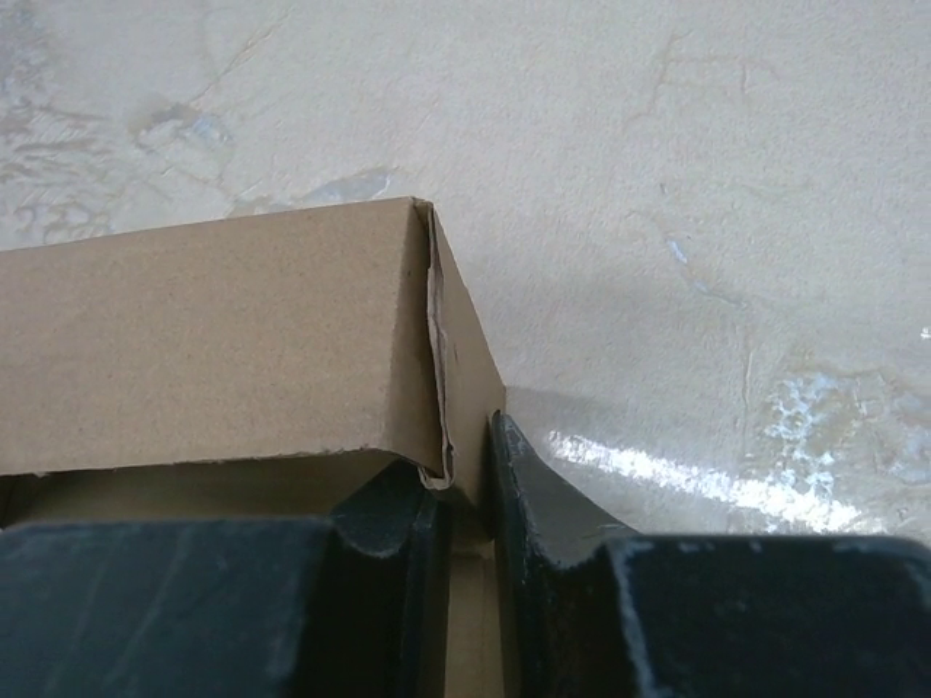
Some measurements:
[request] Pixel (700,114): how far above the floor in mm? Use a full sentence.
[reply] Relative to the floor, the height of pixel (700,114) is 0 mm.
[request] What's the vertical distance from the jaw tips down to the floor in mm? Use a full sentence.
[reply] The fingertips are 28 mm off the floor.
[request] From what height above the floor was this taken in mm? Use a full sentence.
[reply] The lens's height over the floor is 174 mm.
